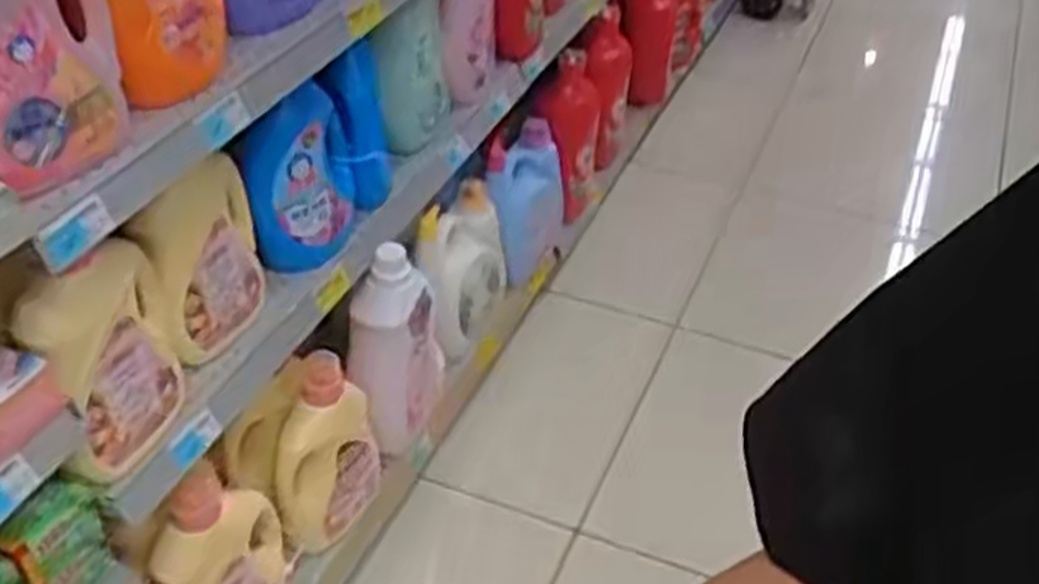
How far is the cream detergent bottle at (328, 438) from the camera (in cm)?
144.7
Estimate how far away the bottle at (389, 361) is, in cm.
156.0
